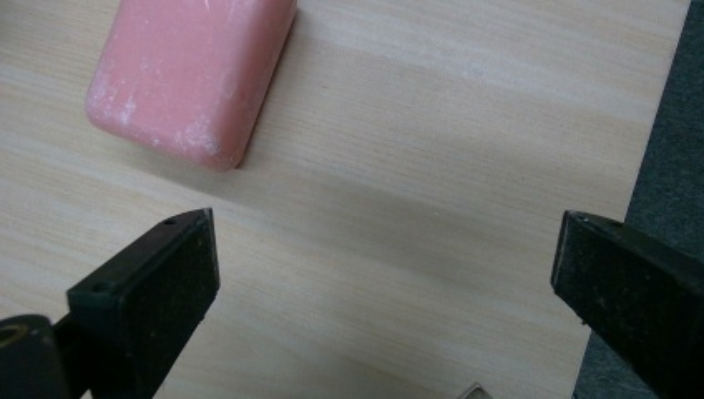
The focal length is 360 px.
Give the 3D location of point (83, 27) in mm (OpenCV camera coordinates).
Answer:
(-116, -75, 156)

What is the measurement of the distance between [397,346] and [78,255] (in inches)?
5.50

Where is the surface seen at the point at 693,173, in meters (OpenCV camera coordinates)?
(0.613, -0.045, 0.643)

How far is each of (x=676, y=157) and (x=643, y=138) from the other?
0.70 metres

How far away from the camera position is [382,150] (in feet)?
0.47

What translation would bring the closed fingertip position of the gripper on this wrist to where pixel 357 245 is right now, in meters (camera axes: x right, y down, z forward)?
(-0.006, 0.012, 0.030)

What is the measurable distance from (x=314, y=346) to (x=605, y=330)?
0.10 m

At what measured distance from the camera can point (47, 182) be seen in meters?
0.16

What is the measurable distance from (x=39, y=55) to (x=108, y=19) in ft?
0.12

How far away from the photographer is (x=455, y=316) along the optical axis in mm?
139

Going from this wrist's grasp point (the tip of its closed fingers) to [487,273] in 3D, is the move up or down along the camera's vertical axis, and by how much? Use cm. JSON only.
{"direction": "down", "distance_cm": 2.2}

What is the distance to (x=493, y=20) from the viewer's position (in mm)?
139

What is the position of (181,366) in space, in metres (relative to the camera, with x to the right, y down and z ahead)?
(-0.070, 0.069, 0.149)

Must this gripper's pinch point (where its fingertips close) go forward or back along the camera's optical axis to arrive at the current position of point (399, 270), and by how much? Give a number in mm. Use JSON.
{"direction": "forward", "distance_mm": 29}

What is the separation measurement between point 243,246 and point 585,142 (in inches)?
5.47

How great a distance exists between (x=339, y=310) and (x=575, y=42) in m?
0.14

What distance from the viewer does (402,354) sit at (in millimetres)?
140

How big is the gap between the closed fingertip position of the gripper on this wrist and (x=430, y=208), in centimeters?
3.6

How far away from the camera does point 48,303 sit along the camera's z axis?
0.508ft

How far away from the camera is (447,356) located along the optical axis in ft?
0.46

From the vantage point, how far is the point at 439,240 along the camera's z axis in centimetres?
14.0

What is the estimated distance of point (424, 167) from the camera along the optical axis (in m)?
0.14
